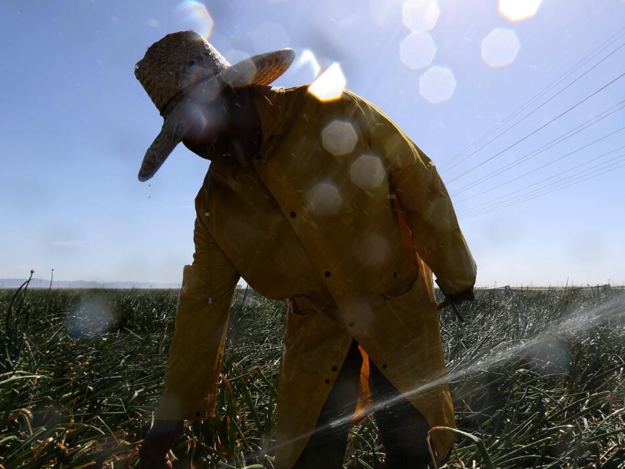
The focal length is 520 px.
- Estimate the true distance between the straw hat brim near <213, 83> and the yellow rain jacket near <324, 261>. In cm, please. Return JSON.
- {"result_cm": 44.6}
- Longest side of the straw hat brim near <213, 83> — how long in cm? Return JSON.
- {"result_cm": 43.7}
